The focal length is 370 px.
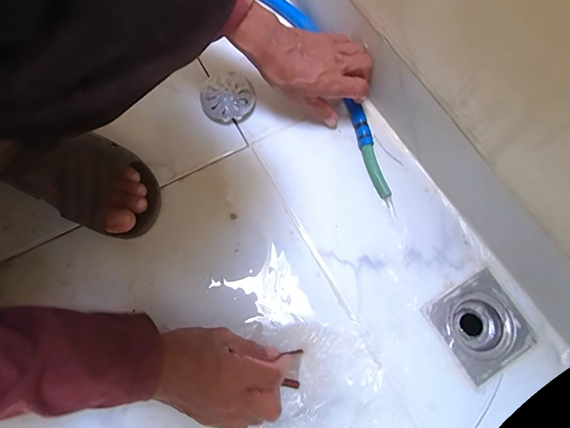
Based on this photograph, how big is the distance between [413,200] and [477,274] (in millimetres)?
118

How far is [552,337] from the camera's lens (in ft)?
1.388

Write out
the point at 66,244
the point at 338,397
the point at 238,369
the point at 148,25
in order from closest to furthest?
the point at 148,25 → the point at 238,369 → the point at 338,397 → the point at 66,244

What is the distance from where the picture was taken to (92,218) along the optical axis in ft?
1.367

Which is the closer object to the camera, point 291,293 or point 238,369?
point 238,369

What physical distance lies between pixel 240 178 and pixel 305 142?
101mm

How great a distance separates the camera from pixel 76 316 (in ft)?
1.082

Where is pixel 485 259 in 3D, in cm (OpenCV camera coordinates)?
(24.6, 5.6, 45.1)

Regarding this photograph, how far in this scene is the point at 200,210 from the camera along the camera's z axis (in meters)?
0.458

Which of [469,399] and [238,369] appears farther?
[469,399]

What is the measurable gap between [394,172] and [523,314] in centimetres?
22.5

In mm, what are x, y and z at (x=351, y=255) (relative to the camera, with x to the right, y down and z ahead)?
(81, 50, 448)

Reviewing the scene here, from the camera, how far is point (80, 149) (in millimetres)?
430

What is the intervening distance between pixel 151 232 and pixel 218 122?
0.556ft

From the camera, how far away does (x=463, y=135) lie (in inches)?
15.39

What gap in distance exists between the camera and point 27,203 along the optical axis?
429 mm

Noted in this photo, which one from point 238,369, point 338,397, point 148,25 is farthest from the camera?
point 338,397

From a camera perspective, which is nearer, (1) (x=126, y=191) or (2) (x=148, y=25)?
(2) (x=148, y=25)

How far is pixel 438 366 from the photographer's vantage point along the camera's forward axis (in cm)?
41.2

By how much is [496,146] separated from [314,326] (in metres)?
0.270

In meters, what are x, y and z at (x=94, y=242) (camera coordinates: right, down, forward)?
(-0.226, 0.033, 0.437)

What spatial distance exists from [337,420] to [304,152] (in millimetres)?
319

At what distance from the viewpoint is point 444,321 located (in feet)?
1.411
